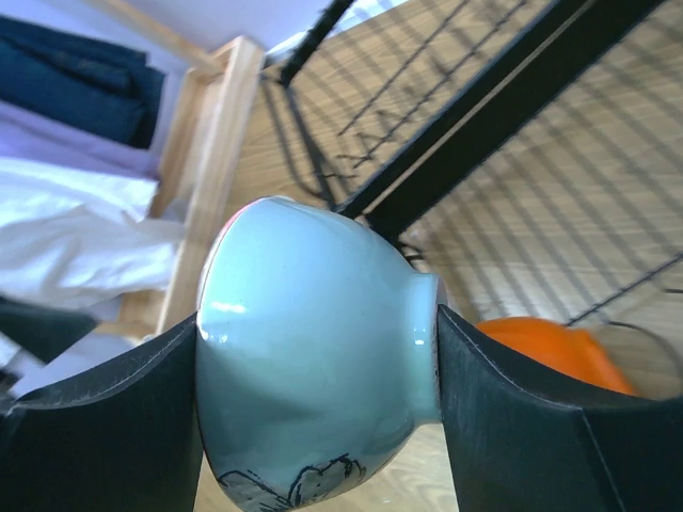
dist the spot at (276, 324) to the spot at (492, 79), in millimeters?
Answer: 215 millimeters
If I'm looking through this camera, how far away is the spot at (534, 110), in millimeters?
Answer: I'd estimate 323 millimeters.
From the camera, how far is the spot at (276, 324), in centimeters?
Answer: It's roughly 11.6 centimeters from the lens.
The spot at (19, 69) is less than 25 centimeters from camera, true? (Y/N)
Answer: N
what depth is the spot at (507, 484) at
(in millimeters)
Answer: Estimated at 77 millimeters.
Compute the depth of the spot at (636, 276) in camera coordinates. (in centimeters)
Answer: Around 27.4 centimeters.
